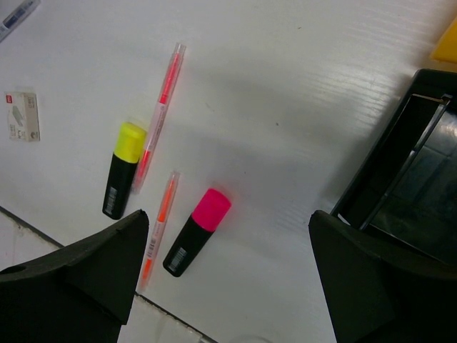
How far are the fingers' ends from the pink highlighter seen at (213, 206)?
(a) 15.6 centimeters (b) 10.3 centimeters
(b) 10.3 centimeters
